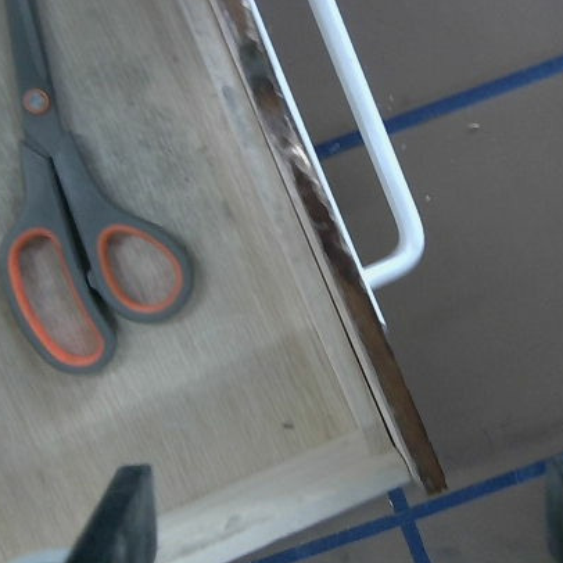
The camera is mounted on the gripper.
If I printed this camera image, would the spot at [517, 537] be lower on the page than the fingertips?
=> yes
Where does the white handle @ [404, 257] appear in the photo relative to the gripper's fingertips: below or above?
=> above
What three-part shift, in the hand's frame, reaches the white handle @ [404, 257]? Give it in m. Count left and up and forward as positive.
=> (-0.030, +0.042, +0.105)
